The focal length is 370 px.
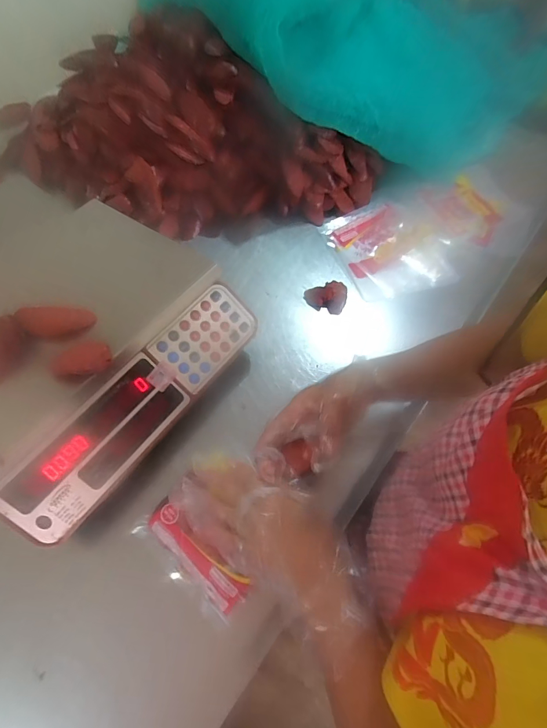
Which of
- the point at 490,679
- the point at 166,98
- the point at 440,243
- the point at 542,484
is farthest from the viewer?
the point at 440,243

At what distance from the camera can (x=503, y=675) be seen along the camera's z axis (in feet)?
0.56

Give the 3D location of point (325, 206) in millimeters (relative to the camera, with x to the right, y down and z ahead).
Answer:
(97, -294, 694)

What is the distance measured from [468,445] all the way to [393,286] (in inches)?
16.28

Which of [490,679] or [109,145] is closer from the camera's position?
[490,679]

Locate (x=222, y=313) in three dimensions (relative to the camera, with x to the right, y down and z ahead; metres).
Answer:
(-0.067, -0.065, 0.484)

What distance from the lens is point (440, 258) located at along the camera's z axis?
2.070 ft

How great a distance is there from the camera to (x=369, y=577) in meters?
0.34

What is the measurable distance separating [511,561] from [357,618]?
14.1cm

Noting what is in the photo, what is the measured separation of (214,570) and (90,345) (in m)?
0.26

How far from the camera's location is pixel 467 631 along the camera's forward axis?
0.19 m

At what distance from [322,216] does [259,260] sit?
0.17m

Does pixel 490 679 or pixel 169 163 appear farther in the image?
pixel 169 163

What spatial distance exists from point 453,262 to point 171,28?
0.57 m

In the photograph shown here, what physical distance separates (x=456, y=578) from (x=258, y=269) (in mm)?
515

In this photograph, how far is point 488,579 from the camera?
0.20 meters

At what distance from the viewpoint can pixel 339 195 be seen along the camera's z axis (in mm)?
704

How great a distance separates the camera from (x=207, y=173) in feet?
2.06

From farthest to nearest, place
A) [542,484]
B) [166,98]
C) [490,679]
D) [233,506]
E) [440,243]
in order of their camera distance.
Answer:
1. [440,243]
2. [166,98]
3. [233,506]
4. [542,484]
5. [490,679]

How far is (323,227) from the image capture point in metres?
0.67

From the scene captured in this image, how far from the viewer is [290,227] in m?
0.68

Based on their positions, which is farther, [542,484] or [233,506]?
[233,506]

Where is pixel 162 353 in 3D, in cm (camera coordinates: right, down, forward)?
(-13.2, -1.3, 44.5)
